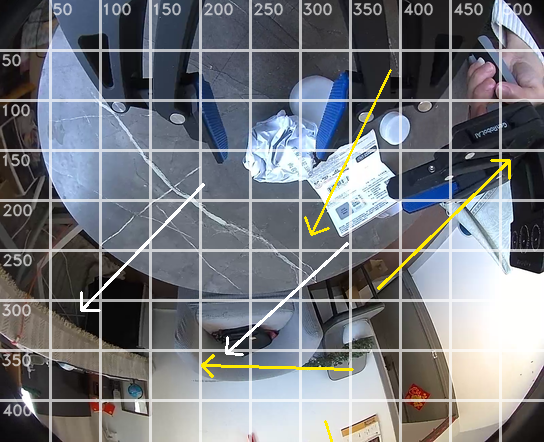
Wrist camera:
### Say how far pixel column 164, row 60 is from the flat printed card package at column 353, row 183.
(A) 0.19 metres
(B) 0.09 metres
(A) 0.19 metres

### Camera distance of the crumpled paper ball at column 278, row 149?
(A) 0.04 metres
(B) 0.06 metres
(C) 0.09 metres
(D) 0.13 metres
(D) 0.13 metres

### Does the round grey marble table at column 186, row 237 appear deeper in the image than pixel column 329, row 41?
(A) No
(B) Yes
(B) Yes

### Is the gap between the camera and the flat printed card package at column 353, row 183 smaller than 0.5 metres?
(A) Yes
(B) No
(A) Yes

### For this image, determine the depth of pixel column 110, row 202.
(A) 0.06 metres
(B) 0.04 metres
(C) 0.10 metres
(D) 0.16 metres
(D) 0.16 metres

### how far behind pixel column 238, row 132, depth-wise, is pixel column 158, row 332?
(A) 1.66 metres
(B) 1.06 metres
(B) 1.06 metres

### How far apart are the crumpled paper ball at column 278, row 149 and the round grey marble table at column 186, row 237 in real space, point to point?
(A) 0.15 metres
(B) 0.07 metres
(A) 0.15 metres

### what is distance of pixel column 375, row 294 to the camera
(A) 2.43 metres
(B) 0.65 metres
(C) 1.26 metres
(C) 1.26 metres

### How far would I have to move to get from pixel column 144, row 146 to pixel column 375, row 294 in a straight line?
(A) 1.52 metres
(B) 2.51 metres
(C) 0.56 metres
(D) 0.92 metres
(A) 1.52 metres

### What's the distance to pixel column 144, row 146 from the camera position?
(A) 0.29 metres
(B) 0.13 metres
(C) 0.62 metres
(B) 0.13 metres

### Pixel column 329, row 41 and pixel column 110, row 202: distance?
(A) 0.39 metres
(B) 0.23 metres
(B) 0.23 metres

